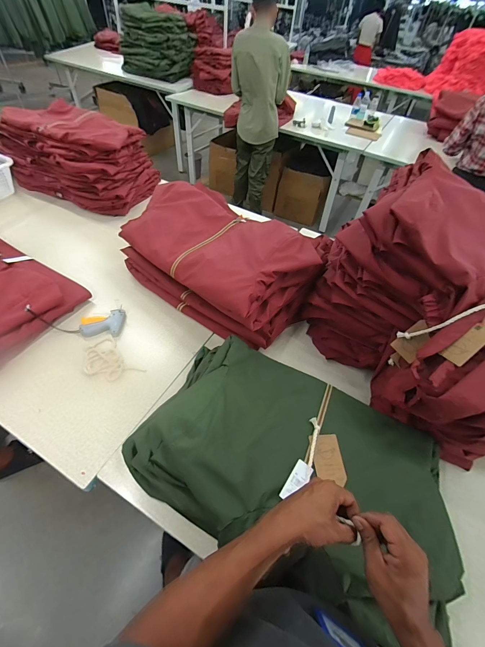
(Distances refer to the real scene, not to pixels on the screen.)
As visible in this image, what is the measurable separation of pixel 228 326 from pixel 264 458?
15.00 inches

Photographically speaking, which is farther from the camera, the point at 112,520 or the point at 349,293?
the point at 112,520

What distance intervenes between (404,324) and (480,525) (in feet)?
1.507

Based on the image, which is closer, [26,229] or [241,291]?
[241,291]

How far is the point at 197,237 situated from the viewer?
0.844 m

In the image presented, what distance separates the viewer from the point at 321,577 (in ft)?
1.504

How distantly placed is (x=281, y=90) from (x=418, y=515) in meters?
2.340

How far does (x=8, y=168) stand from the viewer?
117.2cm

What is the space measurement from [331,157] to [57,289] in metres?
2.241

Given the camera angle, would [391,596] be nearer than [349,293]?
Yes

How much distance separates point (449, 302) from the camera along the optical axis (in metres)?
0.583

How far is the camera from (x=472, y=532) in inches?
23.82

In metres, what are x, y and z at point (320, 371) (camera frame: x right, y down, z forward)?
(0.222, 0.136, 0.811)

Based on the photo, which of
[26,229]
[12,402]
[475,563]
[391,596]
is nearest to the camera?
[391,596]

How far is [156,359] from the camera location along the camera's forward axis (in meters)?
0.794

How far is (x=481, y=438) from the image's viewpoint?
558 mm

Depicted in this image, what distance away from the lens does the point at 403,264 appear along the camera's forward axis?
63.2 centimetres

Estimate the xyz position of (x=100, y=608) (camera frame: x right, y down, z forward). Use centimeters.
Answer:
(-52.0, 104.7, 104.5)

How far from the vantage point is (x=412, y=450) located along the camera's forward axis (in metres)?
0.594

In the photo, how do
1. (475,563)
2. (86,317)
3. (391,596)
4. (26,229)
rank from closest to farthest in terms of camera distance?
1. (391,596)
2. (475,563)
3. (86,317)
4. (26,229)

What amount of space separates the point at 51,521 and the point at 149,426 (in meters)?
1.027

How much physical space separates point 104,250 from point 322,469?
1.021 meters

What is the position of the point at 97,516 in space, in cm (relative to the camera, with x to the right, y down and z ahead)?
(-61.2, 81.2, 119.8)
